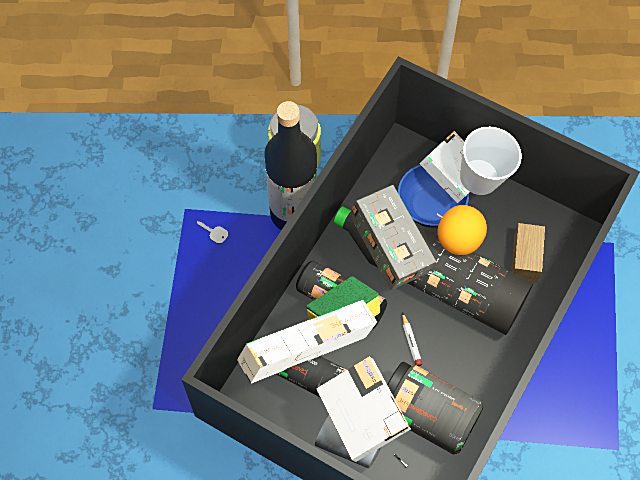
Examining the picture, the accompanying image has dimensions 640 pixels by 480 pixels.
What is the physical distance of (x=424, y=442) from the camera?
1.61 meters

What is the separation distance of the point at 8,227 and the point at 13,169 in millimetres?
106

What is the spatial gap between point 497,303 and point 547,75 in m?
1.44

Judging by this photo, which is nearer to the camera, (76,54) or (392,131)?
(392,131)

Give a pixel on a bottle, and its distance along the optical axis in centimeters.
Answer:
(288,165), 157.5 centimeters

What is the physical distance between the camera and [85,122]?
1.85m

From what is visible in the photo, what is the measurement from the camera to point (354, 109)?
2865mm

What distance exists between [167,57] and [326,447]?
1.63 metres

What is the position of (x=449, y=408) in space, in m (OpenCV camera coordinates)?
(0.180, 0.234, 1.540)

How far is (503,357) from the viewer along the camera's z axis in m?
1.66

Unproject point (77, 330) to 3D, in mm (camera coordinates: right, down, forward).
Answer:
(-369, 138, 1687)

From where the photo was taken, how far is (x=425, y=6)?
300.6 centimetres

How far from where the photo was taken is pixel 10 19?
117.84 inches

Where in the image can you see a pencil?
[411,341]

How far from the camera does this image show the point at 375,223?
1.59 metres

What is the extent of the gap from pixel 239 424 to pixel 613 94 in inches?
68.63

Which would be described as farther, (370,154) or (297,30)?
(297,30)

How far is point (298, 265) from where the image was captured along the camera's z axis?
171.0 centimetres

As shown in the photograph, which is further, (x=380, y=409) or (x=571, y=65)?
(x=571, y=65)
